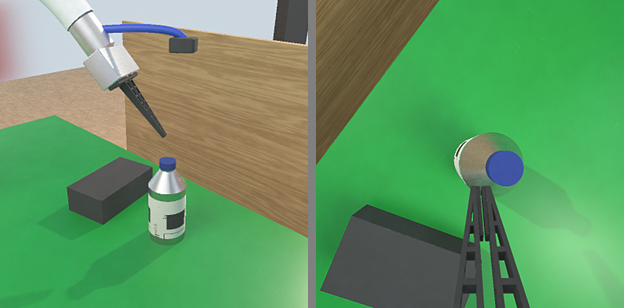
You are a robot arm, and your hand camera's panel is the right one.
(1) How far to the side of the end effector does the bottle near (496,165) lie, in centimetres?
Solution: 1.6 cm to the right
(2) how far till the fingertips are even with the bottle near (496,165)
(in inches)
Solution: 1.4 in
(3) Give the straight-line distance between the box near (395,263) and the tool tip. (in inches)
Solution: 7.6 in
